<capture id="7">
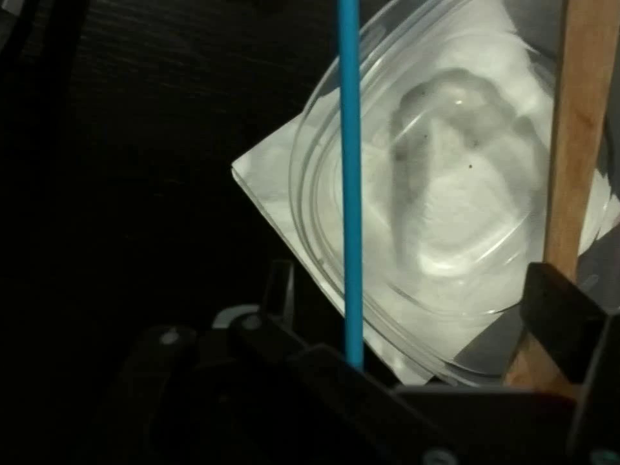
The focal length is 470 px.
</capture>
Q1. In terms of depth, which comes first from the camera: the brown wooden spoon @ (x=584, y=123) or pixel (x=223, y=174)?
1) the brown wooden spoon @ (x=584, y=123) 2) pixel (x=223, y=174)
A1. 1) the brown wooden spoon @ (x=584, y=123)

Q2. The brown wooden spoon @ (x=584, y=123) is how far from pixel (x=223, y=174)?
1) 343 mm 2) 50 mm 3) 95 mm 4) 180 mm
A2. 4) 180 mm

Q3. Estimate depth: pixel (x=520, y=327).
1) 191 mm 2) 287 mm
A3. 2) 287 mm

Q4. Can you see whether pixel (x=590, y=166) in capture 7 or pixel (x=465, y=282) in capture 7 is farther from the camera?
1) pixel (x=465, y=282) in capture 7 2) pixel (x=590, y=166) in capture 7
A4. 1) pixel (x=465, y=282) in capture 7

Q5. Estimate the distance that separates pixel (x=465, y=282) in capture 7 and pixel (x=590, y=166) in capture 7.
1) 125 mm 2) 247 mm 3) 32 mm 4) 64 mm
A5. 1) 125 mm

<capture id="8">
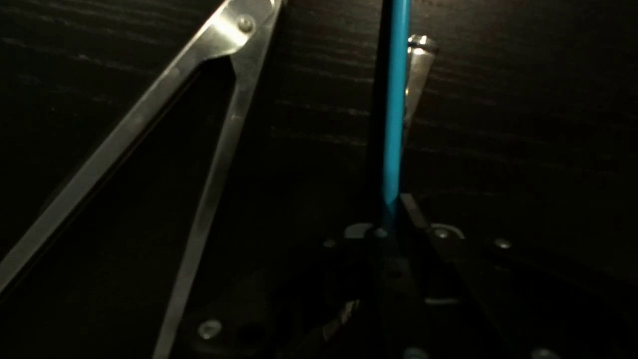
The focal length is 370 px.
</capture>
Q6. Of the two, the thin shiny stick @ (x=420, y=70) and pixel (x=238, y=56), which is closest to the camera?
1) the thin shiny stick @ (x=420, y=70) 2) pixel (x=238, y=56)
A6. 2) pixel (x=238, y=56)

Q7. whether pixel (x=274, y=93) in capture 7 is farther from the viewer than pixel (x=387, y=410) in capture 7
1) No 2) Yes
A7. 2) Yes

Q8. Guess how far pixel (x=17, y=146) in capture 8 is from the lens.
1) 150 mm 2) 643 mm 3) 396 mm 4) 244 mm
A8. 1) 150 mm

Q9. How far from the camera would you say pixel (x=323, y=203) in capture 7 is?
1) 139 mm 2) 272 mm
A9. 2) 272 mm

